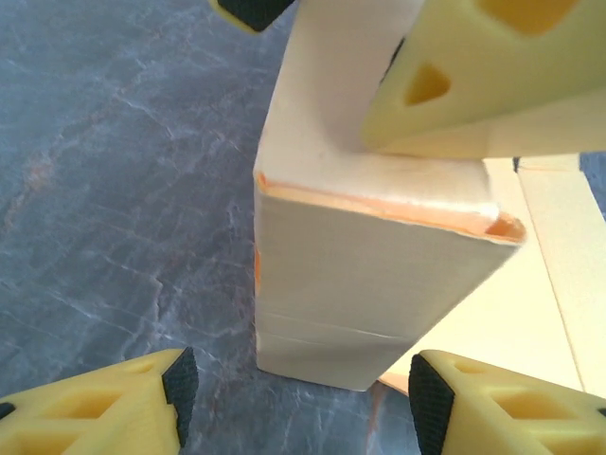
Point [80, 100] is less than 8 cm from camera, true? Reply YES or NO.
NO
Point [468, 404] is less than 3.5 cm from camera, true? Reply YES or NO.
NO
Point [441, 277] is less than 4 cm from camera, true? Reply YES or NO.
NO
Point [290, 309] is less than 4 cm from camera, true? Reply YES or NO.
NO
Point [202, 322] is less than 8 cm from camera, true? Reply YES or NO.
NO
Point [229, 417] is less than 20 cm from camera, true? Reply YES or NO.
YES
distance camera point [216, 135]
roughly 20.0 cm
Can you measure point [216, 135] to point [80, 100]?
roughly 7.1 cm
